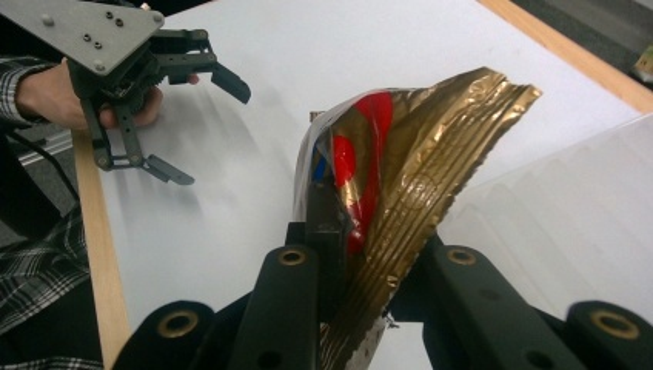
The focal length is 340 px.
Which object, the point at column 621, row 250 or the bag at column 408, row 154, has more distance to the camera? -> Looks like the point at column 621, row 250.
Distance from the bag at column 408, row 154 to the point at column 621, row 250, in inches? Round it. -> It's about 12 inches.
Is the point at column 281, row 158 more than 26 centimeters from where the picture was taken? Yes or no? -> yes
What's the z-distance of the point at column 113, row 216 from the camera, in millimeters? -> 316 millimeters from the camera.
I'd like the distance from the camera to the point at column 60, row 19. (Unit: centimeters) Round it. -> Approximately 22 centimeters.
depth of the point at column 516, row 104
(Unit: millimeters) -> Somewhere near 70 millimeters.
